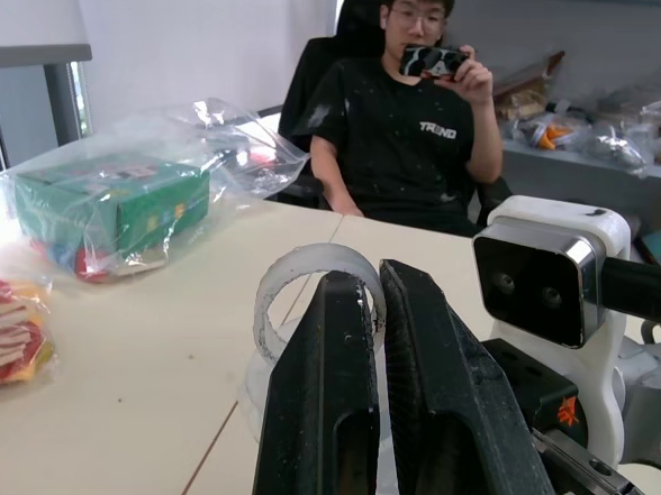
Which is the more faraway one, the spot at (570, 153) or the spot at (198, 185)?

The spot at (570, 153).

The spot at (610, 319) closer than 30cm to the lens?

Yes.

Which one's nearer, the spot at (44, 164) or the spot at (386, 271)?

The spot at (386, 271).

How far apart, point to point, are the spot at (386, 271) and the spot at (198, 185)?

About 50.9cm.

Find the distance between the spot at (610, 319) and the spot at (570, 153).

About 142.9cm.

